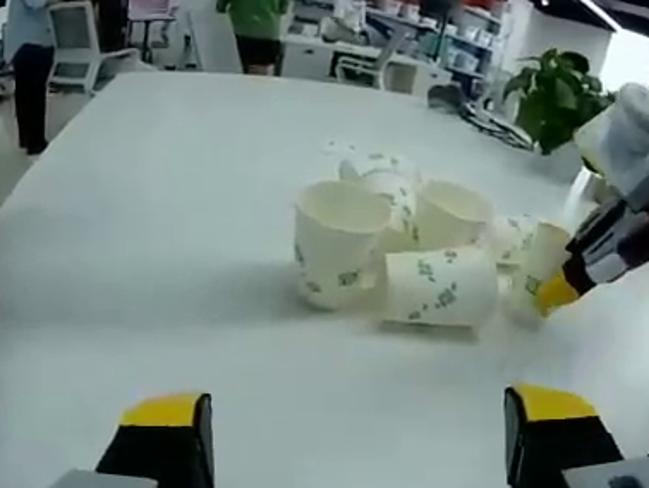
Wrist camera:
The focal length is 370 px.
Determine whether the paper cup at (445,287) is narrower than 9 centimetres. yes
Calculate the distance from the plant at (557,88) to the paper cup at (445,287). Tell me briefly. They're about 70.9 centimetres apart.
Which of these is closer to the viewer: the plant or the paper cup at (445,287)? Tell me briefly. The paper cup, I think.
